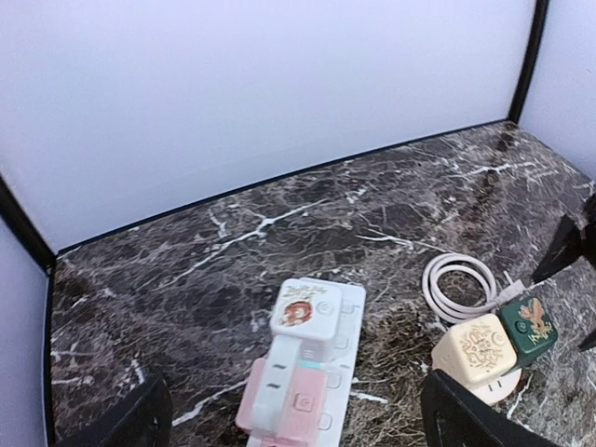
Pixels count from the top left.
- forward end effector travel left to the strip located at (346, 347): 0.161 m
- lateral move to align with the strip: Right by 0.053 m
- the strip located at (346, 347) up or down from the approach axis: Down
